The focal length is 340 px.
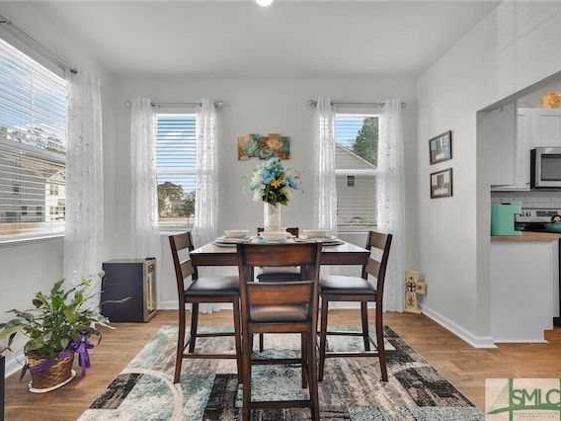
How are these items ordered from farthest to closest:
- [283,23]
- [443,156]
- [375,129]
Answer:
[375,129]
[443,156]
[283,23]

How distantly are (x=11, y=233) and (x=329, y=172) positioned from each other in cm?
301

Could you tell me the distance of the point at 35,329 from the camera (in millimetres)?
2151

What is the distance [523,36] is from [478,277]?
190cm

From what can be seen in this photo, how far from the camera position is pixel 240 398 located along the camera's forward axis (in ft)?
6.68

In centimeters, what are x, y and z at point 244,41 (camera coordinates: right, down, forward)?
(-34, -158, 317)

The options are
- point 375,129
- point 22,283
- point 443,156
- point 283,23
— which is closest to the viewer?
point 22,283

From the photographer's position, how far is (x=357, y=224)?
165 inches

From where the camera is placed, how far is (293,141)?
408 cm

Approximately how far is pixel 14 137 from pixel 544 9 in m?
3.73

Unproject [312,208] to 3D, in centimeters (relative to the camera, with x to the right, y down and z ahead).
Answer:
(38, -3, 409)

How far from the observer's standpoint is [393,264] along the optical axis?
4006 millimetres

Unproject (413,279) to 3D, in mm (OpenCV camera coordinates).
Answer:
(1533, 793, 3985)

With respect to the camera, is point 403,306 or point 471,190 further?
point 403,306

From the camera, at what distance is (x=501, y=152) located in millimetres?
3194

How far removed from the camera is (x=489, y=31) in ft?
9.31

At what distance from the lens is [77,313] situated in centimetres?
228

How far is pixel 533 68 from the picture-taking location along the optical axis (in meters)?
2.37

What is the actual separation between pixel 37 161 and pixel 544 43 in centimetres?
376

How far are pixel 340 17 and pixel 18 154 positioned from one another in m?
2.72

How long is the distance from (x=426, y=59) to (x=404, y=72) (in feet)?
1.09

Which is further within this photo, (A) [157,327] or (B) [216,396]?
(A) [157,327]

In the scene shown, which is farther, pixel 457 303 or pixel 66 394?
pixel 457 303
